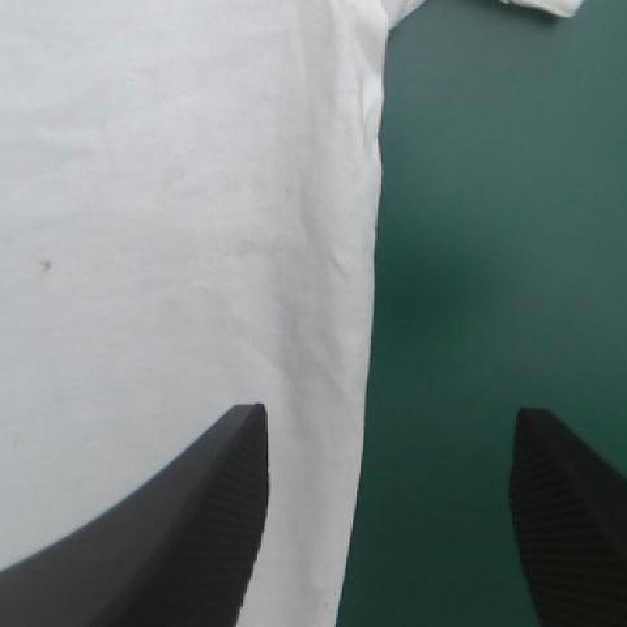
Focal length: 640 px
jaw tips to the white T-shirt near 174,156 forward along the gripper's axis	0.066 m.
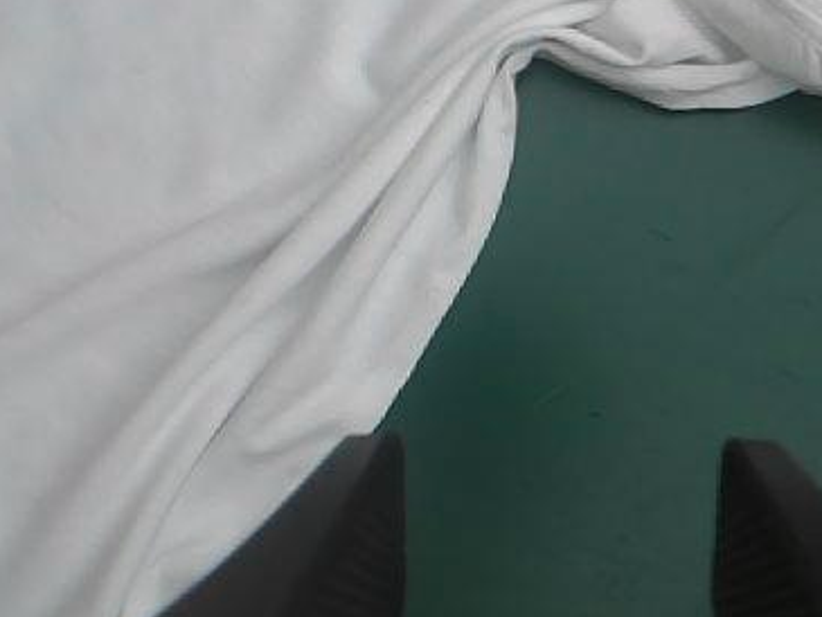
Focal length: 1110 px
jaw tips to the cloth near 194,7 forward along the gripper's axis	0.216 m.
